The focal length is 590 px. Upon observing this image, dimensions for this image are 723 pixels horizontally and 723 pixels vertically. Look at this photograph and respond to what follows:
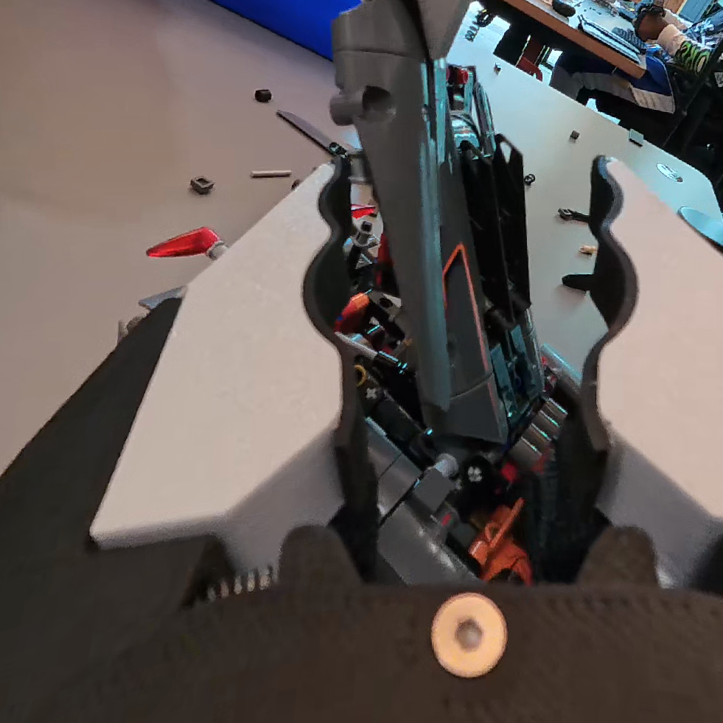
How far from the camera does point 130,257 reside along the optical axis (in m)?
0.264

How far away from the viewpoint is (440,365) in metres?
0.162

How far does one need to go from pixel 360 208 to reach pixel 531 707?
294 mm

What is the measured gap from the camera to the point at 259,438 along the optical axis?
0.252ft

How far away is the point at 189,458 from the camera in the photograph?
0.076 meters

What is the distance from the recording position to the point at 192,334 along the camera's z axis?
0.300ft

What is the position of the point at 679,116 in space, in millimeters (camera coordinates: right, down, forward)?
(966, -740, 1546)

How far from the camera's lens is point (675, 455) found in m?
0.066

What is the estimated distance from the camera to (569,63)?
179.8 cm

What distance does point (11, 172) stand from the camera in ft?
0.893

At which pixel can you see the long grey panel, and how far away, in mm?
(417, 250), 143 mm

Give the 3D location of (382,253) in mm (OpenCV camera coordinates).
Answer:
(7, -33, 170)
